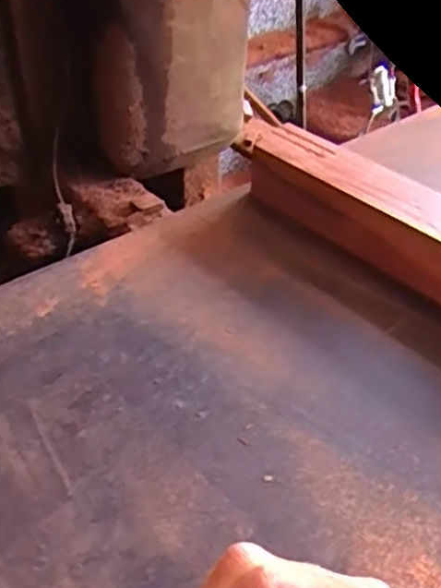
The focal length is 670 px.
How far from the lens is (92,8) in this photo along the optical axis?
0.669m

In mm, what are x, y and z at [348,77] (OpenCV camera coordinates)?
(366, -622, 1907)

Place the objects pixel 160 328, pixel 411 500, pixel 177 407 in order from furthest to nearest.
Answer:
pixel 160 328 → pixel 177 407 → pixel 411 500

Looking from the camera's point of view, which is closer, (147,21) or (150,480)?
(150,480)

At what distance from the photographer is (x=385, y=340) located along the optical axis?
0.492 meters

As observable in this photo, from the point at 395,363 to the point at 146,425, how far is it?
7.04 inches

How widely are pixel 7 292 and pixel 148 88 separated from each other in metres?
0.275

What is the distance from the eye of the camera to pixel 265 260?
542mm

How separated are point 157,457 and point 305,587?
16.4 cm

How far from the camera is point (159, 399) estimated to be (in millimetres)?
444

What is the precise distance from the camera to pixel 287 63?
1.733m

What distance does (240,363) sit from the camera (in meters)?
0.472

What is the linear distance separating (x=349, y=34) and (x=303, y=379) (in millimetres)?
1566

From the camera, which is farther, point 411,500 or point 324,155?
point 324,155

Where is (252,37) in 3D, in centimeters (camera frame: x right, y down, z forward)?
(8.2, -66.2, 170.1)

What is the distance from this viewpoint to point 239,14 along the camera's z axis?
0.695m

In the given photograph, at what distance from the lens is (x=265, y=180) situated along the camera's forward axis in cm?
58.6

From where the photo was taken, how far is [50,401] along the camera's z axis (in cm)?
43.9

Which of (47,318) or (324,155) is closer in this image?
(47,318)

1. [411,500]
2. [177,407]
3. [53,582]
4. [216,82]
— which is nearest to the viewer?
[53,582]

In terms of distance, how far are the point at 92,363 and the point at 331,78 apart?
1.614 m

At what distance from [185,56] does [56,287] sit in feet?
0.975

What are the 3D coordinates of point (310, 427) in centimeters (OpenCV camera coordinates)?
(5.6, 8.4, 42.7)
